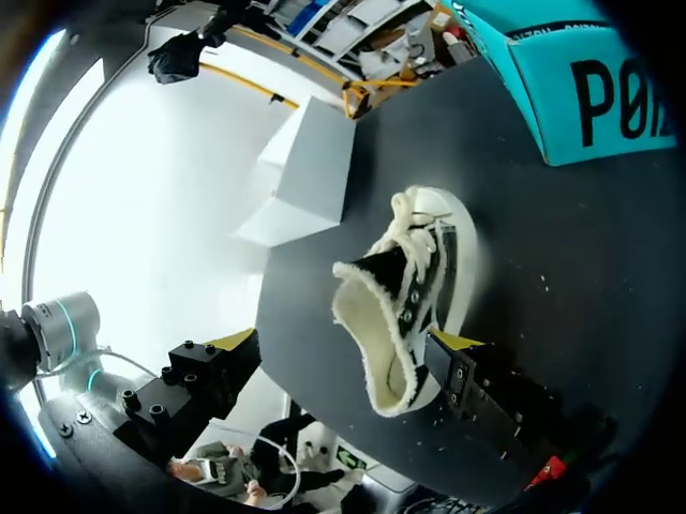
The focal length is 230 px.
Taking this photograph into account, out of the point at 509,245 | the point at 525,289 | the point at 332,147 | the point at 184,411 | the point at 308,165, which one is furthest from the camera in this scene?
the point at 332,147

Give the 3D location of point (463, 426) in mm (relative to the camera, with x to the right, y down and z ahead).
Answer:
(126, 183, 163)

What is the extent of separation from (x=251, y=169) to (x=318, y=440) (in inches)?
82.59

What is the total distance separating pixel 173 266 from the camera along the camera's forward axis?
1159 mm

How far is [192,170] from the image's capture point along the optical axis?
1.226 metres

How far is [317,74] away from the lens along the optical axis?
1.679 metres

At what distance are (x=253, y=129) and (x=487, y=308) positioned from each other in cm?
185.6

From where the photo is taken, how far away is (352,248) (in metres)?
0.397

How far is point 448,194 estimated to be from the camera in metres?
0.226

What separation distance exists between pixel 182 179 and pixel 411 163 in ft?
4.976

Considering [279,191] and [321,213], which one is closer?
[279,191]

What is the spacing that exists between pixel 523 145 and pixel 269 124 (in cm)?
184.1

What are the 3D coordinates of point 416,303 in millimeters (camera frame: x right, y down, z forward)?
(59, 41, 178)

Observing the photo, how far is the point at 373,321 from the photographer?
23.0cm

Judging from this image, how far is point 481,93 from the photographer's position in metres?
0.239

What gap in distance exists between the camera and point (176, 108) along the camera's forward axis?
1087 millimetres

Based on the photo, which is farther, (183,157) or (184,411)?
(183,157)

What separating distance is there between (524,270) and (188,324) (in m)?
1.644

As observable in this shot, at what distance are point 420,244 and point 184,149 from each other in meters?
1.706

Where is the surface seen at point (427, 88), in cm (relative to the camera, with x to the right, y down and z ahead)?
(16.2, -32.7, 33.8)

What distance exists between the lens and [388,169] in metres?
0.376

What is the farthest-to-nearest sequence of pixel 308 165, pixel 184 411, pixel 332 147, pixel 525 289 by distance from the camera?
pixel 332 147 → pixel 308 165 → pixel 525 289 → pixel 184 411

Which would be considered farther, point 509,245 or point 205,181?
point 205,181
